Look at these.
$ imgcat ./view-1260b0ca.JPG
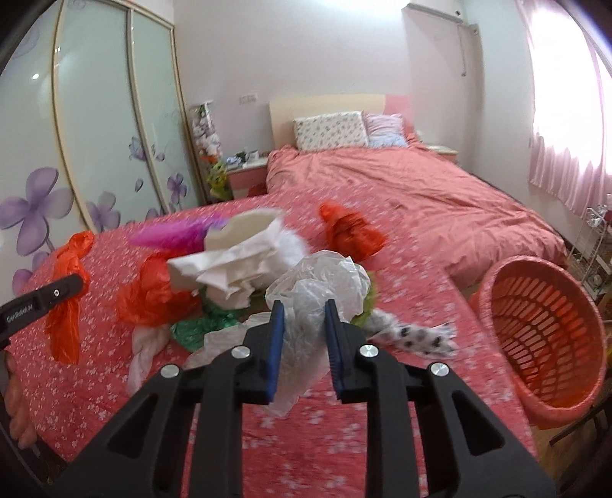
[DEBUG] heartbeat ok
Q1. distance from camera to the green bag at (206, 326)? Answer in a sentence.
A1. I'd say 22 centimetres.

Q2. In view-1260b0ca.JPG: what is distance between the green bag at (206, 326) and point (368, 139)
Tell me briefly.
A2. Roughly 228 centimetres.

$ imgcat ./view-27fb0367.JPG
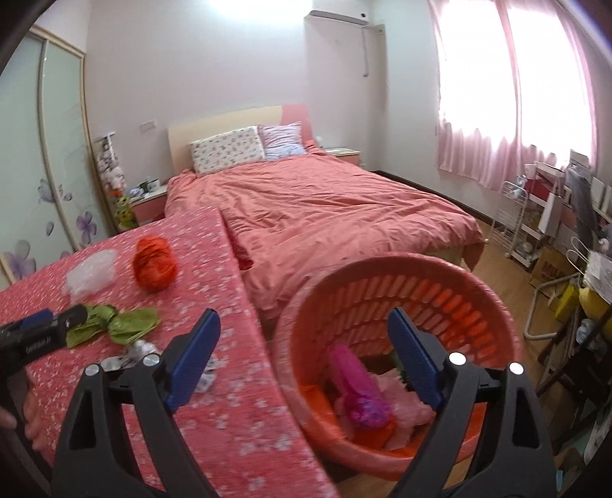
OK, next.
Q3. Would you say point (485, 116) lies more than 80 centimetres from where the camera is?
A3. yes

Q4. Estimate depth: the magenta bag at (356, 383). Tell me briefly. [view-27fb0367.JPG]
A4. Somewhere near 29 centimetres.

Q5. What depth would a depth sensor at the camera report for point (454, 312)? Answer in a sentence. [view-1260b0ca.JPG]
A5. Its depth is about 21 centimetres.

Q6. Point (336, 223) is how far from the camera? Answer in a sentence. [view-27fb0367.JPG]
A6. Its depth is about 92 centimetres.

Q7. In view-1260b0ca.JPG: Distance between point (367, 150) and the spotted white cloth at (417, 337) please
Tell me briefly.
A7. approx 205 centimetres

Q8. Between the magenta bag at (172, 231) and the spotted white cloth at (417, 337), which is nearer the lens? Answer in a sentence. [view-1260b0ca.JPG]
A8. The nearer one is the spotted white cloth.

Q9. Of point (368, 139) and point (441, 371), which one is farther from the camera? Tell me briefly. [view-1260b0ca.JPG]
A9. Point (368, 139), I'd say.

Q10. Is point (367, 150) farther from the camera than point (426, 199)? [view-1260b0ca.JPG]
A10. yes

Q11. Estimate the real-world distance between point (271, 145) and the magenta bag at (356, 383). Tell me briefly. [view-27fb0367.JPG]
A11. approx 227 centimetres

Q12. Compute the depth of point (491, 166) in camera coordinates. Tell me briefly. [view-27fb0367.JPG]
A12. Approximately 153 centimetres.

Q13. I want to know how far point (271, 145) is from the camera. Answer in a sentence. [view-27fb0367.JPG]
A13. The camera is 215 centimetres from point (271, 145).

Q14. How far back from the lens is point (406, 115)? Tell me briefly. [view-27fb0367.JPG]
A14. Approximately 234 centimetres.

